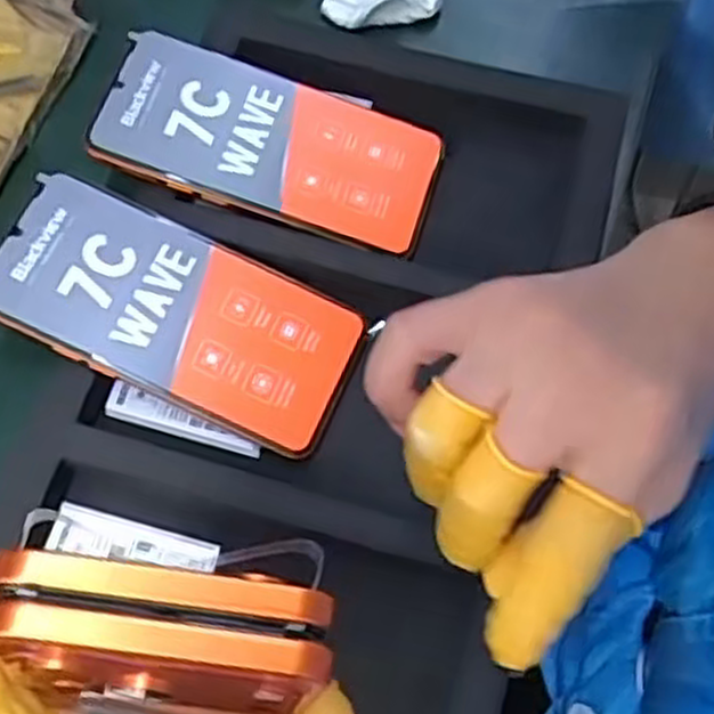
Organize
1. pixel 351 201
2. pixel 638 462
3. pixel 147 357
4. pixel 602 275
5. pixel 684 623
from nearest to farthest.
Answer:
1. pixel 638 462
2. pixel 602 275
3. pixel 684 623
4. pixel 147 357
5. pixel 351 201

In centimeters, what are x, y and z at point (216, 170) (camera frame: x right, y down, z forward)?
(-6.8, -9.0, 43.6)

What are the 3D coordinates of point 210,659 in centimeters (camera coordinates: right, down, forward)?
(-3.1, 6.3, 19.4)

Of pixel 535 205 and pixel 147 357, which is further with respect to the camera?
pixel 535 205

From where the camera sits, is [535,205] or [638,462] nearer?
[638,462]

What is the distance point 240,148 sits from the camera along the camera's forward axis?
441mm

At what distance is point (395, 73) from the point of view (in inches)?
18.13

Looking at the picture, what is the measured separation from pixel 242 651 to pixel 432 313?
0.368 feet

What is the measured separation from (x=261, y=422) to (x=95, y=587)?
207 mm

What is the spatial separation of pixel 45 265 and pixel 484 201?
213 millimetres

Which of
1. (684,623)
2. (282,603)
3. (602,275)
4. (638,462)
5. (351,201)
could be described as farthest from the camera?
(351,201)

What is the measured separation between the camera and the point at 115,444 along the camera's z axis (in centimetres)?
39.1

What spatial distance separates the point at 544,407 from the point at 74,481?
24.3 cm

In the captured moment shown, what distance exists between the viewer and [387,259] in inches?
16.86

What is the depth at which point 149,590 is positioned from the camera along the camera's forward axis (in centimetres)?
19.9

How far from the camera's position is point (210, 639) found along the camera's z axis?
196mm

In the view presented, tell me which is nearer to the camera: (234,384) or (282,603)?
(282,603)

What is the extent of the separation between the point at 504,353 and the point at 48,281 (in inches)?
9.27

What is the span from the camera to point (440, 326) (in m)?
0.263

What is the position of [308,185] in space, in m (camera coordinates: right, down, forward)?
(-0.024, -0.084, 0.441)

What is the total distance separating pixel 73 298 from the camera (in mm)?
404

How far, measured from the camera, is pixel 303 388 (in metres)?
0.411

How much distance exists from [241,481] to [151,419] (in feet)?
0.206
